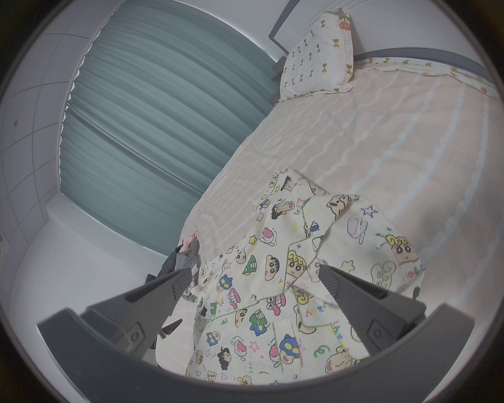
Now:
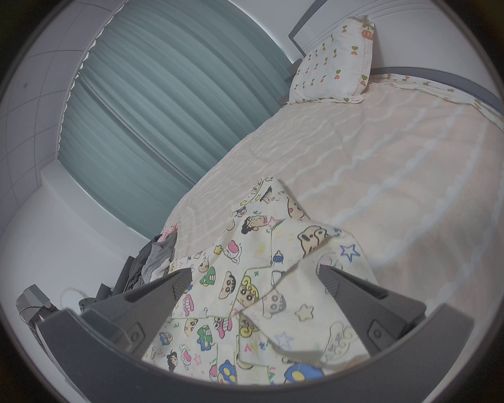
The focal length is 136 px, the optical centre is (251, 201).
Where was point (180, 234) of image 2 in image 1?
[202, 241]
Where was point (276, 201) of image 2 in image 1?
[299, 185]
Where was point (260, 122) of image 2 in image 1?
[256, 123]
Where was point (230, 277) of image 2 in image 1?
[272, 259]
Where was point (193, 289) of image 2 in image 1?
[235, 282]
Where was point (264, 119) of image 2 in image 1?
[260, 119]
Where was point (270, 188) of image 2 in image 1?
[288, 178]
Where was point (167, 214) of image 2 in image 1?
[179, 227]
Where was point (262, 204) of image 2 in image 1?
[285, 192]
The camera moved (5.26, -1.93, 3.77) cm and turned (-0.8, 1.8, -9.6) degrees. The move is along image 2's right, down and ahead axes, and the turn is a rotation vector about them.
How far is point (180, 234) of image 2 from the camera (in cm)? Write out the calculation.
Same point in image 1: (202, 241)
Lens distortion: too large to triangulate
Estimated depth ≈ 65.1 cm
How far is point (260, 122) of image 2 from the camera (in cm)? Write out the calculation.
Same point in image 1: (256, 123)
Lens distortion: too large to triangulate
Estimated depth ≈ 130.0 cm
